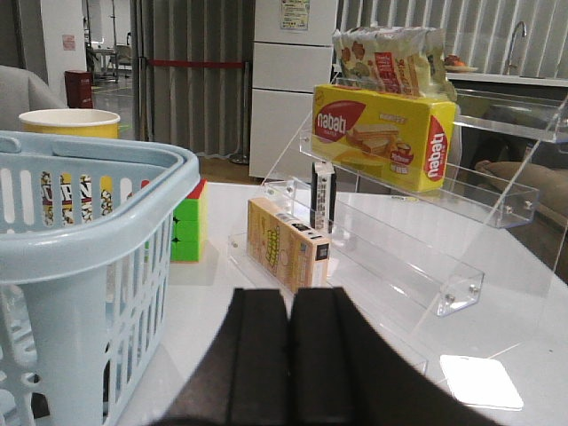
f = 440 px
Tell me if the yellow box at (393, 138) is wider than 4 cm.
Yes.
